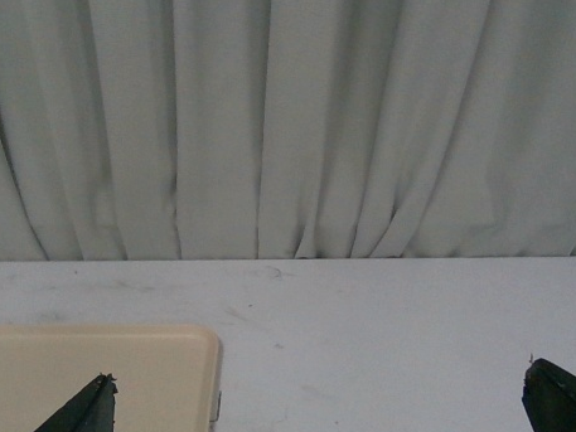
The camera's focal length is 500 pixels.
Is the plate @ (x=33, y=412) further left than the gripper is? Return a boolean.
True
how far up or down should you move the gripper, in its own frame, to line up on the plate @ (x=33, y=412)?
Down: 10.5 inches.
How far forward must the end effector still travel before its fingertips come level with the plate @ (x=33, y=412)?
9.6 inches.
